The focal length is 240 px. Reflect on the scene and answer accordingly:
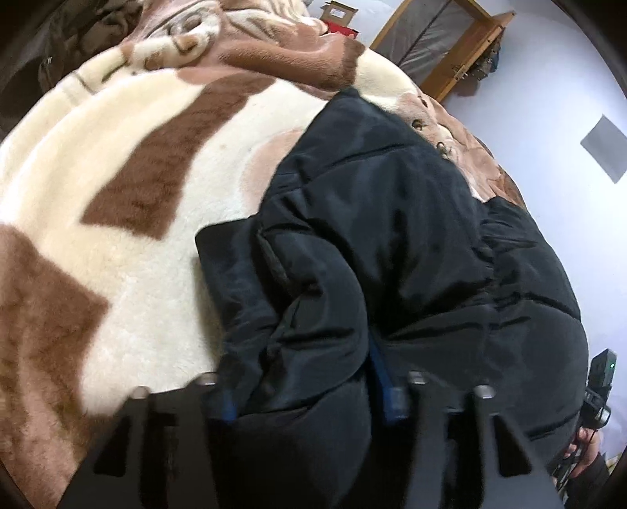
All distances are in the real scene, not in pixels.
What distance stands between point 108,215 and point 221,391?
12.8 centimetres

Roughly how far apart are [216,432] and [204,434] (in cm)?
1.2

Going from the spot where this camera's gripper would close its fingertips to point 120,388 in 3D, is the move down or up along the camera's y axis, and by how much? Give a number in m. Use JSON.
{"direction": "down", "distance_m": 0.021}

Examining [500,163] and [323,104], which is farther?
[500,163]

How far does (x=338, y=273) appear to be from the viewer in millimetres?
103

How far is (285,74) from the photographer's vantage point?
0.316 meters

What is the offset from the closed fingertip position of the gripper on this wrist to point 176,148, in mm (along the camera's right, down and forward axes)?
(-108, -134, 26)

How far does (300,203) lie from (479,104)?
2542 millimetres

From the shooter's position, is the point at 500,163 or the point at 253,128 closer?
the point at 253,128

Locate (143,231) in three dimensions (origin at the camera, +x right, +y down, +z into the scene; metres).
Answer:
(-0.100, -0.022, 0.118)

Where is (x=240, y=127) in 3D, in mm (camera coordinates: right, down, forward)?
(-67, -137, 197)

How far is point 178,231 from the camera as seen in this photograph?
0.130m

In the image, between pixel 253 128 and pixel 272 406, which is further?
pixel 253 128

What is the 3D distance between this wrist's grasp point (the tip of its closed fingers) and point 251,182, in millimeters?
121

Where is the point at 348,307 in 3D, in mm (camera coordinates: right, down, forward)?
(16, 16, 97)

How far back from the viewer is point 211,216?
14.6 cm

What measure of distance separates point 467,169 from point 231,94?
0.586m

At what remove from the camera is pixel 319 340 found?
3.67 inches

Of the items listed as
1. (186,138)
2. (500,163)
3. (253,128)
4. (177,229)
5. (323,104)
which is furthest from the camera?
(500,163)

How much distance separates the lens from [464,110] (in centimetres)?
161.1

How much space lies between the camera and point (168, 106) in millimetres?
173

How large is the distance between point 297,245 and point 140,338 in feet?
0.295

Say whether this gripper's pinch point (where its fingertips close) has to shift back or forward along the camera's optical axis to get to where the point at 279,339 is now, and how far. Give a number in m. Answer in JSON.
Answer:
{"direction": "back", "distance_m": 0.038}

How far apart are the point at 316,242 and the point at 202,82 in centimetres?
28.6

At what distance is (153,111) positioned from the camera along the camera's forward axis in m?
0.162

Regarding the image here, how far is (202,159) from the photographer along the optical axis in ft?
0.533

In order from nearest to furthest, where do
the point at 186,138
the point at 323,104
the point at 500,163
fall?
the point at 186,138
the point at 323,104
the point at 500,163
